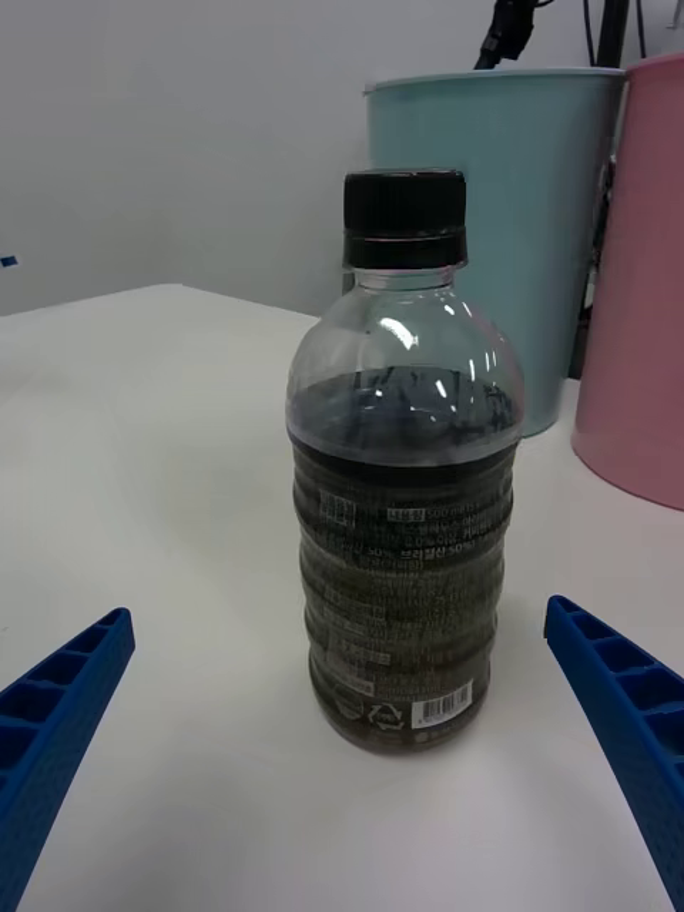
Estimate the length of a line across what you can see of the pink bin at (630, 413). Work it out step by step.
True size ≈ 21.3 cm
Edge pixels: (628, 99), (628, 489)
Apparent size = 489 - 99 = 390 px
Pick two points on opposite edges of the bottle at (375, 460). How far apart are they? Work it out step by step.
True size ≈ 6.0 cm
Edge pixels: (295, 460), (512, 460)
Apparent size = 512 - 295 = 217 px
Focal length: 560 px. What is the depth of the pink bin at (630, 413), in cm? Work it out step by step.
Depth = focal length * true size / apparent size = 560 * 21.3 / 390 = 30.6 cm
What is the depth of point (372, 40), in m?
1.639
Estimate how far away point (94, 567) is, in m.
0.291
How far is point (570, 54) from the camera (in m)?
2.376
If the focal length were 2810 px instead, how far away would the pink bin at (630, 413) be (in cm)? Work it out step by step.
Depth = focal length * true size / apparent size = 2810 * 21.3 / 390 = 153.5 cm
